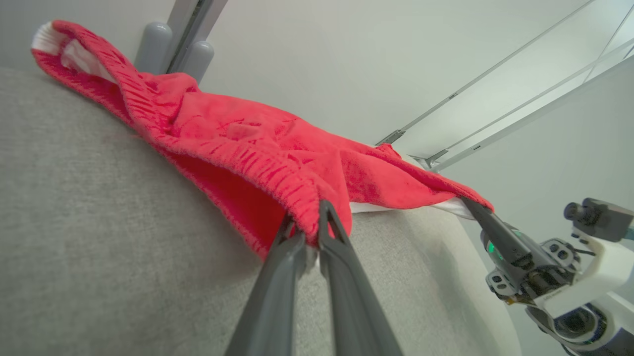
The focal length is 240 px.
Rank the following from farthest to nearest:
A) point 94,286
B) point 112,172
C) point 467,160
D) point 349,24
point 467,160 → point 349,24 → point 112,172 → point 94,286

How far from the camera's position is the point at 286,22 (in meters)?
0.48

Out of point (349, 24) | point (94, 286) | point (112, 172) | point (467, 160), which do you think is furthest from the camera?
point (467, 160)

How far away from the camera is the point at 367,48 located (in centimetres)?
60.0

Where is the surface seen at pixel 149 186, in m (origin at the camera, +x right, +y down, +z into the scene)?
(-0.084, -0.002, 0.120)

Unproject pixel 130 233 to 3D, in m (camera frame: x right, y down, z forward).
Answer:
(-0.081, 0.019, 0.102)

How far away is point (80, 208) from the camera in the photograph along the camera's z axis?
0.309 feet

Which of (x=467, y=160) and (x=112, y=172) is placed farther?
(x=467, y=160)

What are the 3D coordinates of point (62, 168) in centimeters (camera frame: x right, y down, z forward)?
(-10.8, -0.9, 9.8)

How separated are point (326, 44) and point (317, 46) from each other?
0.074ft

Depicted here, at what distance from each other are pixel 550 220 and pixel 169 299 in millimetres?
1228

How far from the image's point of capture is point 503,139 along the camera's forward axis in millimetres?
1056

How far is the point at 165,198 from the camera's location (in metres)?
0.12

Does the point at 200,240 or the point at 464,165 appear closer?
the point at 200,240

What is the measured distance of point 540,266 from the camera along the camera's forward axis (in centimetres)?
20.5

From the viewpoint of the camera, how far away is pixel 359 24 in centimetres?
54.5

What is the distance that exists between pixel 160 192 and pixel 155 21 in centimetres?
38.4

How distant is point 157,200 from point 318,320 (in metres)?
0.11

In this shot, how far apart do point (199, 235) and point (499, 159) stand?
4.149ft

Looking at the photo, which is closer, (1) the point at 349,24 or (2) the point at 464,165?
(1) the point at 349,24

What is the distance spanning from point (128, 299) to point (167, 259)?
21mm

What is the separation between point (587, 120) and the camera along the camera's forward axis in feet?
2.82

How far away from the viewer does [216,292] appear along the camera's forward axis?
115 millimetres
